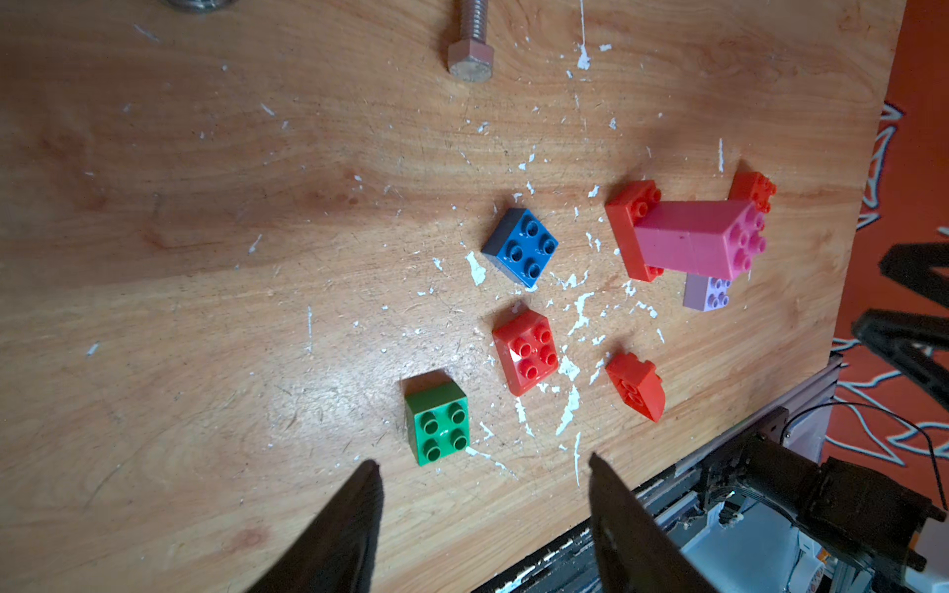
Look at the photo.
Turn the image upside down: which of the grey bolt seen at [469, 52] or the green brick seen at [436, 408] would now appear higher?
the green brick
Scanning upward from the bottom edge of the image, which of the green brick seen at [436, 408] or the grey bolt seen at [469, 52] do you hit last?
the grey bolt
